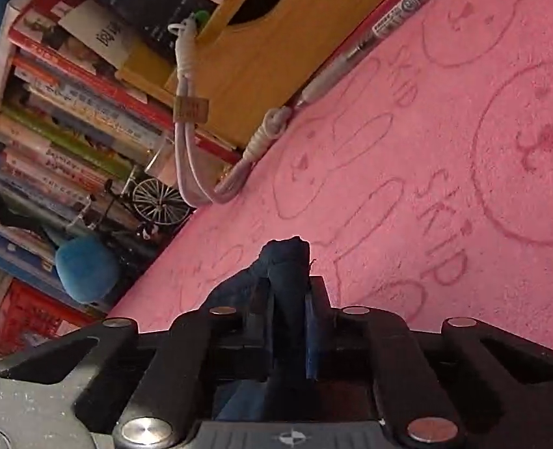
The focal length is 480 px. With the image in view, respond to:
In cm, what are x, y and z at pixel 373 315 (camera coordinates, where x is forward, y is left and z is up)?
(10.3, -2.1, -2.0)

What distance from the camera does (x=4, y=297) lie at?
0.568m

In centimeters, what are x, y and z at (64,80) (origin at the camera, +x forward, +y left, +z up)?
(39.9, 19.3, 12.6)

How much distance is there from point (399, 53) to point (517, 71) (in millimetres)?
96

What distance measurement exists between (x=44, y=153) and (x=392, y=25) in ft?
1.253

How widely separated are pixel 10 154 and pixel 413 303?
0.467 m

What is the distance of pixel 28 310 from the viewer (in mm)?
623

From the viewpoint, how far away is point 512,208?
13.6 centimetres

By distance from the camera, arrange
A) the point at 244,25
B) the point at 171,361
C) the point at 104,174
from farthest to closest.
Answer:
the point at 104,174 > the point at 244,25 > the point at 171,361

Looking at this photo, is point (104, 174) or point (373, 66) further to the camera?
point (104, 174)

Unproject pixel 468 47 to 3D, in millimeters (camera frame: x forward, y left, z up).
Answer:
(189, -83, 75)

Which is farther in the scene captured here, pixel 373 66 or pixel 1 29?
pixel 1 29

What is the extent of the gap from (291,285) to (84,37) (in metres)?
0.320

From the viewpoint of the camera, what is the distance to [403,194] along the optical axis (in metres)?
0.191

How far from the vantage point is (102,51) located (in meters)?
0.357

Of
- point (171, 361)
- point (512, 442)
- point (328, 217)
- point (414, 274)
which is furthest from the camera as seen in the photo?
point (328, 217)

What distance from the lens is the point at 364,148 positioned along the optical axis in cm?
23.4

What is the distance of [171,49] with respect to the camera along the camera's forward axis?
36.2 cm

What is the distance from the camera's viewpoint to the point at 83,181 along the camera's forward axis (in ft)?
1.611

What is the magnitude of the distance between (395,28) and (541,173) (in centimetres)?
16.0

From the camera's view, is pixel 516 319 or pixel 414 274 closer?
pixel 516 319

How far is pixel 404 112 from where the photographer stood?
0.703 feet

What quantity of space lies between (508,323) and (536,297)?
0.035 ft
